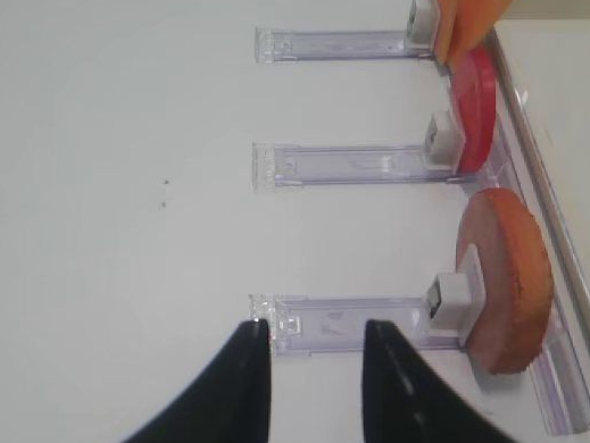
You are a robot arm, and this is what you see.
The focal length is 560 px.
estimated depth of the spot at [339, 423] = 302 mm.
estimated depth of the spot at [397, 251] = 365 mm.
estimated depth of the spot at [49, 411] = 308 mm.
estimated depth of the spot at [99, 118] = 435 mm.
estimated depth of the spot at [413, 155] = 411 mm.
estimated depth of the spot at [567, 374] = 315 mm.
